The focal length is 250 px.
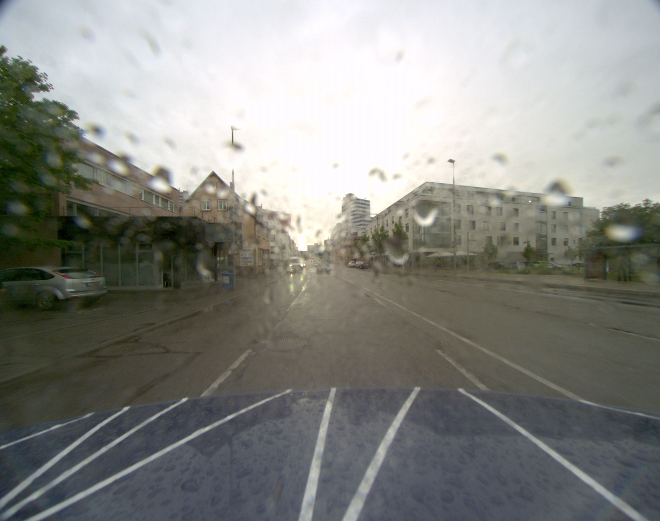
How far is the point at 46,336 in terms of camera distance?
616cm

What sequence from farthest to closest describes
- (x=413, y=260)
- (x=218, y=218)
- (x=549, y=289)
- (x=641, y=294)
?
(x=413, y=260), (x=218, y=218), (x=549, y=289), (x=641, y=294)

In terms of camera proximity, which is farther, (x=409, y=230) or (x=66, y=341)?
(x=409, y=230)

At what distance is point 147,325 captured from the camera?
7.49 metres

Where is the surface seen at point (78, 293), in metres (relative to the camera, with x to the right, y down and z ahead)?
(-8.90, 1.17, 8.94)

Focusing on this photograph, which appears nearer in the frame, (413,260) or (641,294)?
(641,294)

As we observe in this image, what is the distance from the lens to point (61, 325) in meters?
7.13

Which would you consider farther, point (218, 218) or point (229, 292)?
point (218, 218)

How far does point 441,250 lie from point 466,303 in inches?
1557

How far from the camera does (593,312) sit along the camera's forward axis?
23.5ft

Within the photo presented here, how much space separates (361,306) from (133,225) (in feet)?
44.8

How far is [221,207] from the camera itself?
31.4m

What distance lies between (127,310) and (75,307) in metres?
2.29

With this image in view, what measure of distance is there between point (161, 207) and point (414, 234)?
40.5 m

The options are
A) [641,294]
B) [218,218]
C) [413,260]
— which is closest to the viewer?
[641,294]

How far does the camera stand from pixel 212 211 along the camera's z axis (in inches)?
1212

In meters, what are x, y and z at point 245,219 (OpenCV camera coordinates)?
(-10.50, -5.09, 31.07)

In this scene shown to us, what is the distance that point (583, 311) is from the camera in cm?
727

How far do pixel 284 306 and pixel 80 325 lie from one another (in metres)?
5.99

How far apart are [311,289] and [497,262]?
4914cm

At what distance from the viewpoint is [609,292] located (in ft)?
33.6

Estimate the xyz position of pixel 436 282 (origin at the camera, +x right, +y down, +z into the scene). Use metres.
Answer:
(8.23, 1.68, 18.88)

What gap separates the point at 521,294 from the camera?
1118 cm
